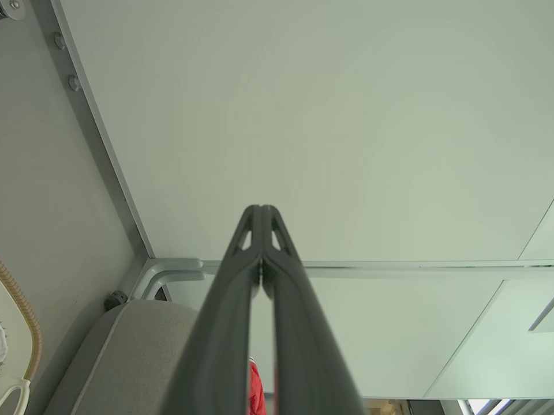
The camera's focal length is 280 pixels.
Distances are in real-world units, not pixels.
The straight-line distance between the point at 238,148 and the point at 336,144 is 24 centimetres.
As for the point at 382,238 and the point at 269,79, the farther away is the point at 382,238.
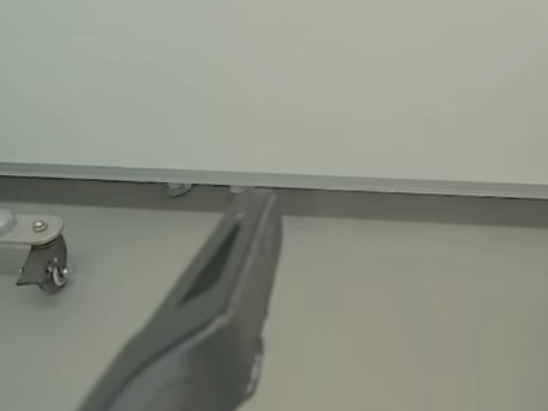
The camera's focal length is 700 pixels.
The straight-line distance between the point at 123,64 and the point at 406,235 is 39 centimetres.
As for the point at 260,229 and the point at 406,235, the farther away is the point at 406,235.
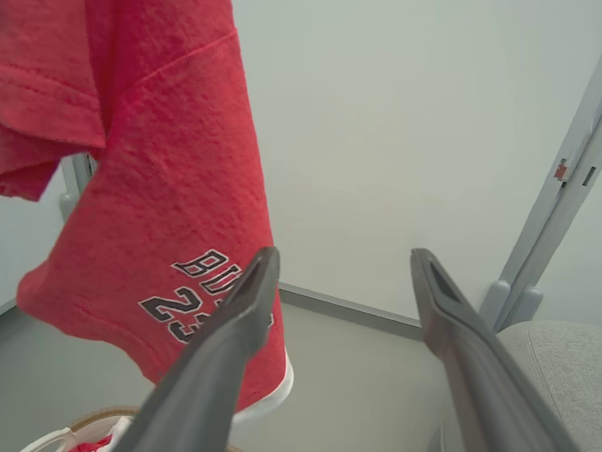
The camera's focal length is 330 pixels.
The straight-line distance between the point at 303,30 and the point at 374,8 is 13 centimetres.
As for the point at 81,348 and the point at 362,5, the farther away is the point at 81,348.
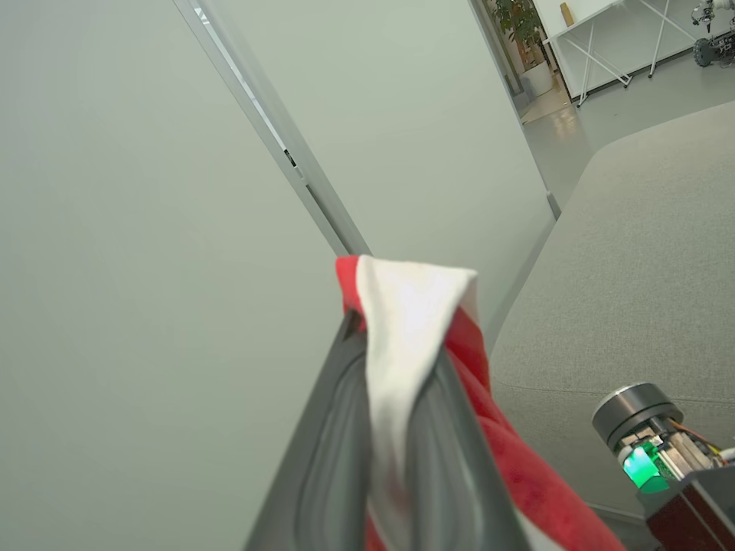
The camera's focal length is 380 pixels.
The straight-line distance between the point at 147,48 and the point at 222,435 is 61 centimetres.
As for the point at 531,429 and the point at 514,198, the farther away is the point at 514,198.
